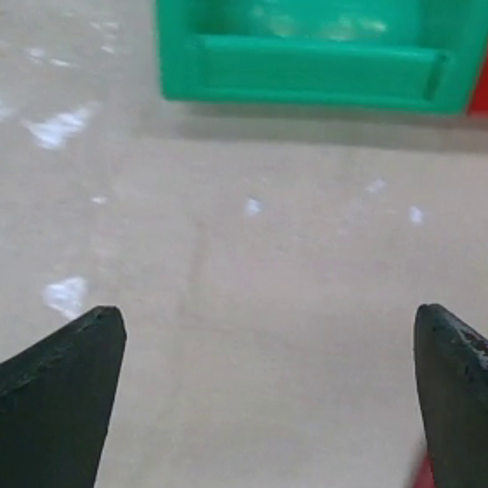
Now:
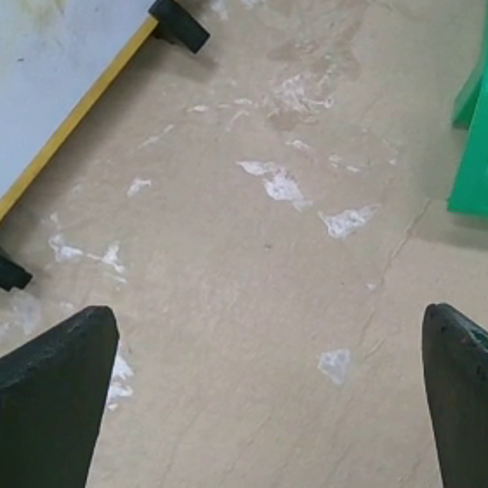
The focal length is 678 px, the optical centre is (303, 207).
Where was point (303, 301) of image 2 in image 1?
[18, 229]
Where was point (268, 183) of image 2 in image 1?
out of view
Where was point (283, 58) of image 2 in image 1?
out of view
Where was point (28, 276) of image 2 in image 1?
out of view
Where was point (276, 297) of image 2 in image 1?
out of view
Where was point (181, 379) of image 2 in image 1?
out of view
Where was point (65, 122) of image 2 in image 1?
out of view
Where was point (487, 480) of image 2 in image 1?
on the gripper
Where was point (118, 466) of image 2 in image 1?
out of view
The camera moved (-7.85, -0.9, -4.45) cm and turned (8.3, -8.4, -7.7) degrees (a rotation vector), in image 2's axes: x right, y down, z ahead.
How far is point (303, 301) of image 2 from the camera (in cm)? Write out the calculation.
In image 1: (18, 229)
Lens distortion: small
Corrected for the turn = (18, 229) rotated by (-8.3, 8.4, 7.7) degrees = (120, 294)
Shift in x = 120 - 303 = -183 px
Pixels from centre = 120 - 303 = -183 px
Depth = (focal length * move right - pixels from centre * move ahead) / shift = (678 * (-7.85) - (-183) * (-4.45)) / (-183) = (-5322.3 - 814.35) / (-183) = -6136.65 / (-183) = 33.5 cm
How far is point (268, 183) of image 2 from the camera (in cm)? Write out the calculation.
In image 1: out of view, so can't triangulate
Depth: about 34.5 cm
